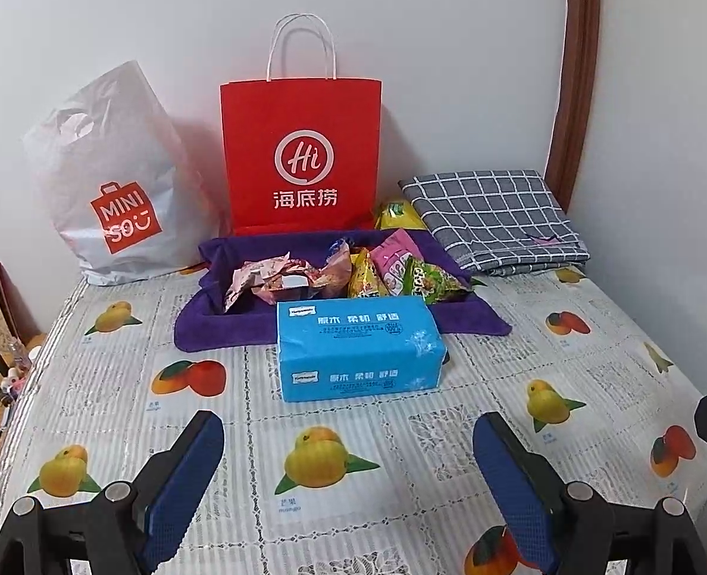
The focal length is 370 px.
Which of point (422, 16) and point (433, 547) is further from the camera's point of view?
point (422, 16)

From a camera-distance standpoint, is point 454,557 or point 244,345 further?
point 244,345

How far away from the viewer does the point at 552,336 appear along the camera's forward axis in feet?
1.42

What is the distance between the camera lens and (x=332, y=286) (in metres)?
0.44

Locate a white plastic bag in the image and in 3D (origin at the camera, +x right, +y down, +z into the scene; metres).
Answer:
(117, 184), at (-0.315, -0.146, 0.406)

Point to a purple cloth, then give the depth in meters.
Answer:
(212,321), 0.377 meters

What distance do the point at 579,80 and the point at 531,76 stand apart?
0.12m

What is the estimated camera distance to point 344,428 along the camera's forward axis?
0.31 m

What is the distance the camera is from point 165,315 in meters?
0.43

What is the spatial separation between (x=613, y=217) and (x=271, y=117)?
68.4 centimetres

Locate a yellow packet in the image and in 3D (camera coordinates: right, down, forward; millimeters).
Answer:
(397, 214), at (74, -125, 613)

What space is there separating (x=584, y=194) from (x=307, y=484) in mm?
800

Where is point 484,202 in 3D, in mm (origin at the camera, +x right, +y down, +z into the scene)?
(248, -164, 651)

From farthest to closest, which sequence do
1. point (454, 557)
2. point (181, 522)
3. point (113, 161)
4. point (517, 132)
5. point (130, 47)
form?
point (517, 132) > point (130, 47) > point (113, 161) > point (454, 557) > point (181, 522)

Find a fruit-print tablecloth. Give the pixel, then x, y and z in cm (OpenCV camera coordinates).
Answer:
(343, 500), at (-0.7, 16.5, 25.0)

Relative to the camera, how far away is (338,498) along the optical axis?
0.826 feet

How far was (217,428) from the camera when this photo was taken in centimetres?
10.5

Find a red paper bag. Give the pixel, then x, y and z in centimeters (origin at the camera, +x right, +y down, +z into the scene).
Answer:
(302, 148), at (-7.3, -20.0, 49.7)

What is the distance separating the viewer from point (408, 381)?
0.34 m

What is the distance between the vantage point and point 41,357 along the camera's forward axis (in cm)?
34.4

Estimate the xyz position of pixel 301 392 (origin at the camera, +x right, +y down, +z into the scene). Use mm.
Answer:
(-48, 97, 327)

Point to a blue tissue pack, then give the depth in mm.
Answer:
[358,348], 321 mm

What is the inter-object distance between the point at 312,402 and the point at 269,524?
129 millimetres
